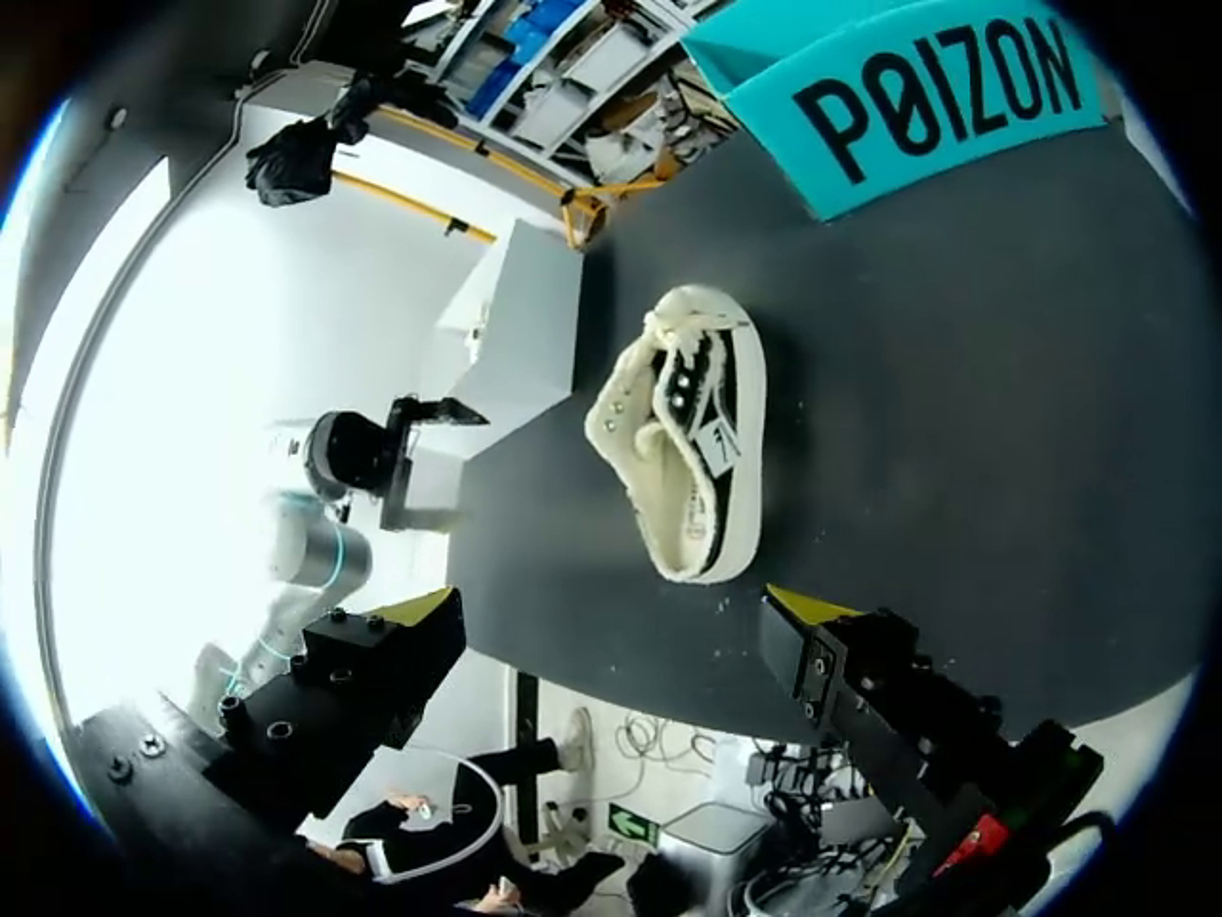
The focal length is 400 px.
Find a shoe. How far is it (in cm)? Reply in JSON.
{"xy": [688, 430], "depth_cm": 26.1}
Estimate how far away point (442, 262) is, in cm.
172.7
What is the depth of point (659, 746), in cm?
108.8
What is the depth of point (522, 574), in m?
0.524
